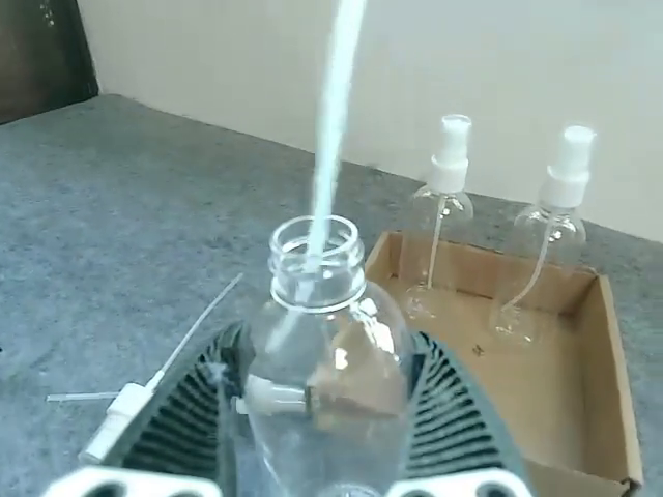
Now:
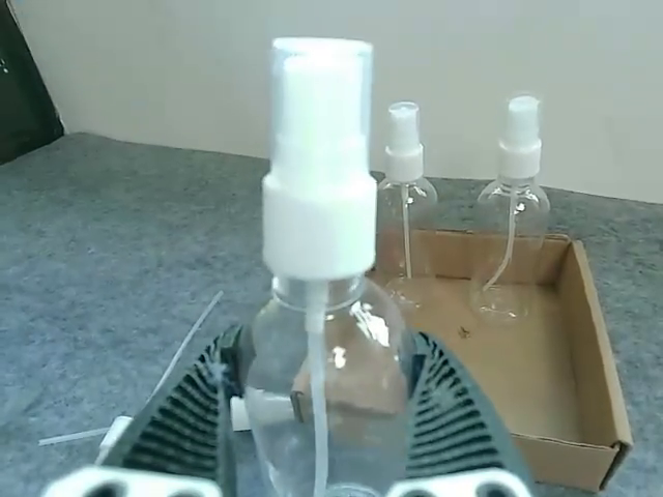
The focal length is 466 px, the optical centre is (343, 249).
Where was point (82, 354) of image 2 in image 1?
[95, 315]
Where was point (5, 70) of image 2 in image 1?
[51, 22]
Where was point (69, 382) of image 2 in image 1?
[80, 341]
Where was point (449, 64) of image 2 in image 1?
[495, 81]
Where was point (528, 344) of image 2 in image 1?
[541, 371]
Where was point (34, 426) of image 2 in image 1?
[42, 380]
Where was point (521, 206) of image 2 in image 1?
[558, 234]
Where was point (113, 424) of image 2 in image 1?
[120, 390]
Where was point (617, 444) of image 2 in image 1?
[628, 482]
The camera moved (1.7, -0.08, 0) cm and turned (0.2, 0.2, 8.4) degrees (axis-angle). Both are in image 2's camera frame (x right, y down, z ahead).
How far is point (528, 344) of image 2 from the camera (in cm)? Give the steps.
In image 1: (541, 371)
Lens distortion: small
Without the rotation = (541, 371) rotated by (-0.2, -0.2, -8.4) degrees = (555, 342)
Disparity in x = 555 - 528 = 27 px
Pixels from centre = 555 - 343 = 212 px
Depth = (focal length * move right - pixels from centre * move ahead) / disparity = (466 * 1.7 - 212 * 0) / 27 = (792.2 - 0) / 27 = 792.2 / 27 = 29.3 cm
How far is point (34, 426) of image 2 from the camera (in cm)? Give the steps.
In image 1: (42, 380)
Lens distortion: small
Without the rotation = (42, 380) rotated by (-0.2, -0.2, -8.4) degrees = (62, 425)
Disparity in x = 62 - 34 = 28 px
Pixels from centre = 62 - 343 = -281 px
Depth = (focal length * move right - pixels from centre * move ahead) / disparity = (466 * 1.7 - (-281) * 0) / 28 = (792.2 - 0) / 28 = 792.2 / 28 = 28.3 cm
